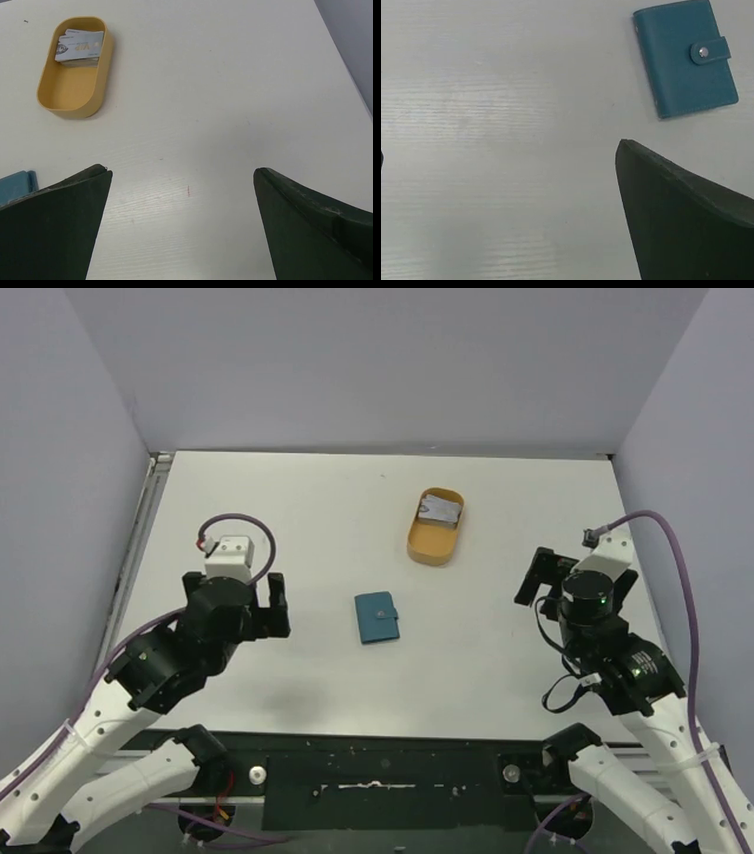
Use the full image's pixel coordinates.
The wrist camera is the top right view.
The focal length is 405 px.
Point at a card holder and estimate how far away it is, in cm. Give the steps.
Position in the image: (684, 58)
Edges: (673, 3), (700, 111)
Size in pixels = √((700 - 673)² + (111 - 3)²) = 111 px
True size ≈ 10.4 cm
Distance = focal length · true size / size in pixels = 405 · 10.4 / 111 = 37.9 cm
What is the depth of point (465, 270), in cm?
34.6
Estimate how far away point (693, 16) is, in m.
0.38
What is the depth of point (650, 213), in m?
0.11
